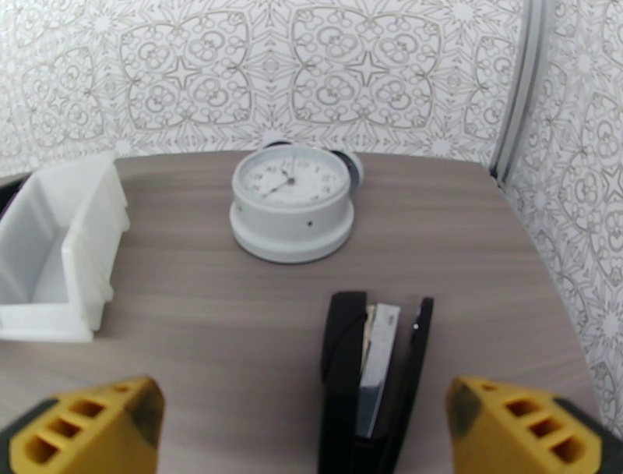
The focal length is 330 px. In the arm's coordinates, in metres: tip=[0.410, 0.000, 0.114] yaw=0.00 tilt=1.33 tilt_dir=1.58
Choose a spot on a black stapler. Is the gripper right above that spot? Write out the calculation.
Black stapler: pixel (374, 366)
Where the gripper would land: (315, 452)
Offset right in the image ≈ 0.034 m
Offset up in the image ≈ 0.051 m
Image right, in the arm's axes = (cos(yaw), sin(yaw)) = (cos(0.00), sin(0.00)) = (1.000, 0.000)
Image up, in the arm's axes = (-sin(yaw), cos(yaw)) = (0.000, 1.000)
Move = offset right * image right + offset up * image up = 0.034 * (1.000, 0.000) + 0.051 * (0.000, 1.000) = (0.034, 0.051) m
Goal = tip + move = (0.410, 0.000) + (0.034, 0.051) = (0.444, 0.051) m
Length of the move = sqrt(0.034^2 + 0.051^2) = 0.061 m
Lined up (within 0.02 m)? 0.061 >= 0.02, so no
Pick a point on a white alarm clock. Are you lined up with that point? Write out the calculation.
White alarm clock: pixel (291, 203)
Where the gripper would land: (315, 452)
Offset right in the image ≈ -0.017 m
Offset up in the image ≈ 0.172 m
Image right, in the arm's axes = (cos(yaw), sin(yaw)) = (cos(0.00), sin(0.00)) = (1.000, 0.000)
Image up, in the arm's axes = (-sin(yaw), cos(yaw)) = (0.000, 1.000)
Move = offset right * image right + offset up * image up = -0.017 * (1.000, 0.000) + 0.172 * (0.000, 1.000) = (-0.017, 0.172) m
Goal = tip + move = (0.410, 0.000) + (-0.017, 0.172) = (0.393, 0.172) m
Length of the move = sqrt((-0.017)^2 + 0.172^2) = 0.173 m
Lined up (within 0.02 m)? 0.173 >= 0.02, so no
